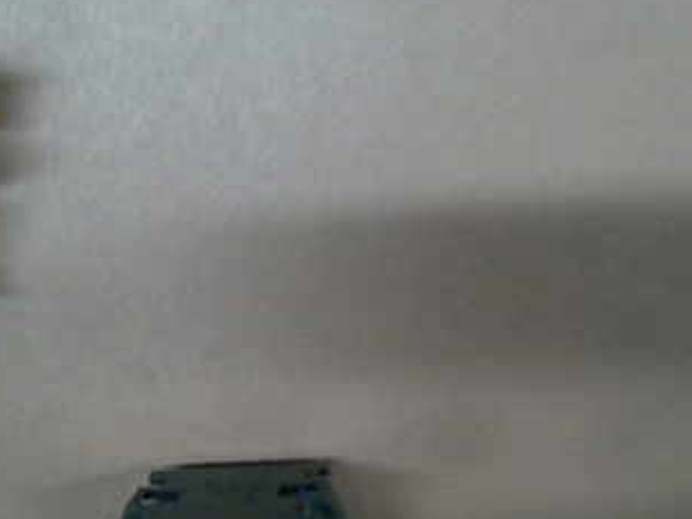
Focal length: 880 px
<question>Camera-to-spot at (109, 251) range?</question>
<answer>15.6 centimeters</answer>
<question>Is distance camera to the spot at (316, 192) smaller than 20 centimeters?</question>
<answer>Yes</answer>
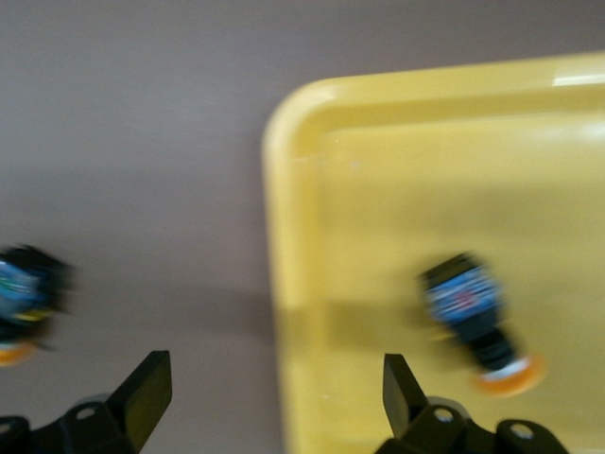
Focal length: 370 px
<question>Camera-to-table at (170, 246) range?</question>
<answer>25.2 centimeters</answer>
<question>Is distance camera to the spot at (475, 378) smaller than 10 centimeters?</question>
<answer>No</answer>
